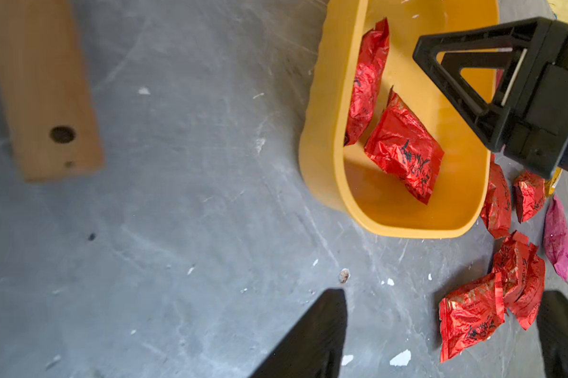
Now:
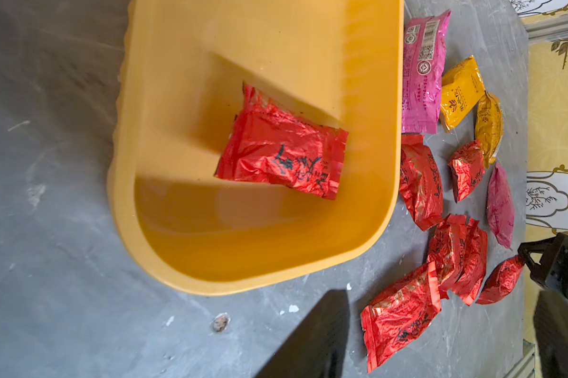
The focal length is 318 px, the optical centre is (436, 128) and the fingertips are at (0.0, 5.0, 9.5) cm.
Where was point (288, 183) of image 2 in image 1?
[402, 173]
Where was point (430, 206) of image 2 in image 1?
[500, 218]
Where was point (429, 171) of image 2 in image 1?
[501, 186]
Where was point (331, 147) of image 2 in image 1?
[434, 158]
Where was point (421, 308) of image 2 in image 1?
[489, 312]
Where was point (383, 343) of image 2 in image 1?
[455, 337]
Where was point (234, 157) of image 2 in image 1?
[375, 139]
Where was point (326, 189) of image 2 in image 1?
[425, 190]
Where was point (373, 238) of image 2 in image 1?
[466, 226]
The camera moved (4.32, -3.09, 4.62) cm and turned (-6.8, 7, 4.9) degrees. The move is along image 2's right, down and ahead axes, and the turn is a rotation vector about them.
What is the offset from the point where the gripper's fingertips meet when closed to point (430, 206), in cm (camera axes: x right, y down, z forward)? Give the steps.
In image 1: (500, 218)
Lens distortion: small
Without the rotation = (500, 218) rotated by (6.8, -7, -4.9) degrees = (465, 173)
Parallax in x = 465 - 430 = 35 px
Pixels from centre = 465 - 436 = 29 px
Depth = (focal length * move right - pixels from centre * move ahead) / parallax = (318 * 4.32 - 29 * 4.62) / 35 = (1373.76 - 133.98) / 35 = 1239.78 / 35 = 35.4 cm
Right of the camera: about -0.7 cm
Down from the camera: about 8.1 cm
Offset = (right, down, depth) - fingertips = (-0.7, 8.1, 35.4) - (0.0, 5.0, 9.5) = (-0.7, 3.1, 25.9) cm
If I closed now, would that point be between the fingertips? no
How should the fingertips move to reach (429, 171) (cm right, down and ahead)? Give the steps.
In image 1: (501, 186)
Lens distortion: small
Without the rotation = (501, 186) rotated by (6.8, -7, -4.9) degrees = (464, 143)
Parallax in x = 464 - 429 = 35 px
Pixels from centre = 464 - 436 = 28 px
Depth = (focal length * move right - pixels from centre * move ahead) / parallax = (318 * 4.32 - 28 * 4.62) / 35 = (1373.76 - 129.36) / 35 = 1244.4 / 35 = 35.6 cm
Right of the camera: about -0.7 cm
Down from the camera: about 4.5 cm
Offset = (right, down, depth) - fingertips = (-0.7, 4.5, 35.6) - (0.0, 5.0, 9.5) = (-0.7, -0.5, 26.1) cm
If I closed now, would that point be between the fingertips? no
